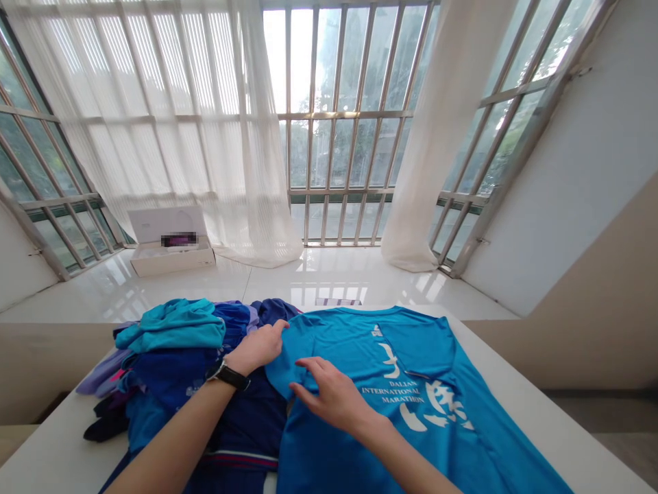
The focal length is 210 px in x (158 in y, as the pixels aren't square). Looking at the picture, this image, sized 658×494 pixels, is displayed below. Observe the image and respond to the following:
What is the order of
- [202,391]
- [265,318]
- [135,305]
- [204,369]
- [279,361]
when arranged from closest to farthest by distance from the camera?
[202,391] < [204,369] < [279,361] < [265,318] < [135,305]

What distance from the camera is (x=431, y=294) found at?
4.149 feet

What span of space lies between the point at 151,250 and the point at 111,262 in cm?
43.6

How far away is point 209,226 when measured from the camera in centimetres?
109.9

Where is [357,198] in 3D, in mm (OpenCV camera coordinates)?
(142, -344, 1202)

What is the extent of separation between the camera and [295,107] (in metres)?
0.881

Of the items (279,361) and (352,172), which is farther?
(352,172)

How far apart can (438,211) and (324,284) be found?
2.879ft

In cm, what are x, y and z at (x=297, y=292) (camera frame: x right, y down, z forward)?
(-23.4, 43.5, 154.2)

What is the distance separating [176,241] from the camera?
0.910 m

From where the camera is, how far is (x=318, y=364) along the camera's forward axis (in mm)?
384

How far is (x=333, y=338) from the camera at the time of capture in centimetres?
55.3

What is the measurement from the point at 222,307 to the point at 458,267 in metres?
0.987

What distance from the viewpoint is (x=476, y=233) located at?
0.967 m

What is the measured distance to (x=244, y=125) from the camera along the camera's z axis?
82.8 cm

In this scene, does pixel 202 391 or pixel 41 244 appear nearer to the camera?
pixel 202 391

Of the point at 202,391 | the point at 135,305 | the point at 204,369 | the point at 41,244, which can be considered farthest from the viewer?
the point at 135,305

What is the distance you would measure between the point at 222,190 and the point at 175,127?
38.8 centimetres

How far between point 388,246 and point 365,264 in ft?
0.961

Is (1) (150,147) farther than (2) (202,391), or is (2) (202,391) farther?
(1) (150,147)

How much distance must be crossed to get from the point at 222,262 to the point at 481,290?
125.8 centimetres

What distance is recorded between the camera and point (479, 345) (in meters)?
0.615

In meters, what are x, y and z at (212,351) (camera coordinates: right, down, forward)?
(-0.214, 0.256, 0.358)
